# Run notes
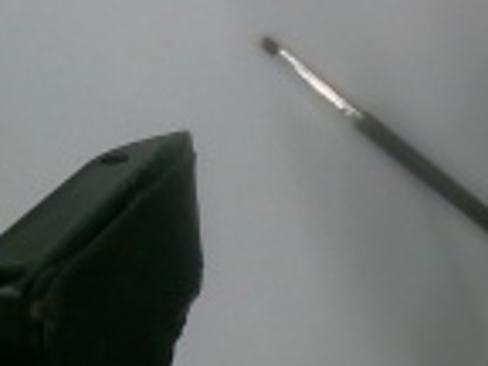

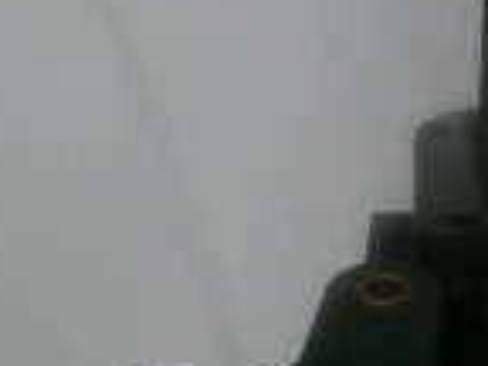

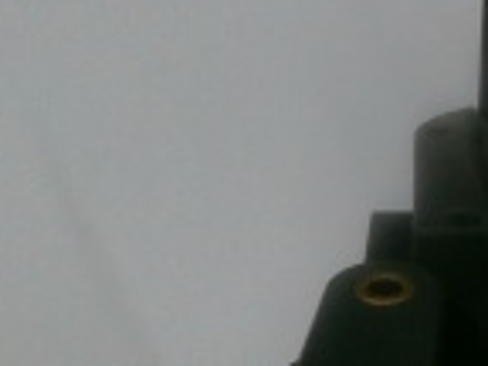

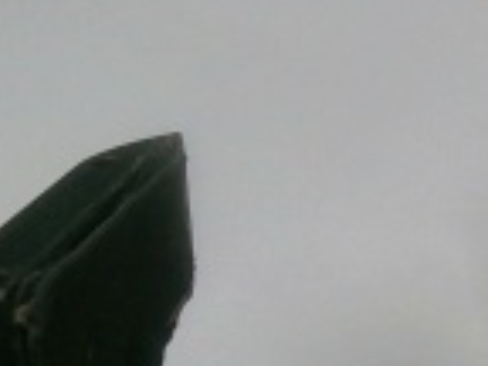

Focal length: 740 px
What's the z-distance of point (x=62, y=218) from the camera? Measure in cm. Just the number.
7.8

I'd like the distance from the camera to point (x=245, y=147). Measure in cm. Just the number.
34.5

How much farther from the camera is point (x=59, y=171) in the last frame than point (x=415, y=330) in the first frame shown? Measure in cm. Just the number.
15.0

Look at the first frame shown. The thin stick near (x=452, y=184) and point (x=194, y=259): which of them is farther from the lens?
thin stick near (x=452, y=184)

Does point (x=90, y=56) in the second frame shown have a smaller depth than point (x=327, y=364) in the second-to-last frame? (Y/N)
N

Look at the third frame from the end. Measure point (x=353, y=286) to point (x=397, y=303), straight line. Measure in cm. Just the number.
0.5

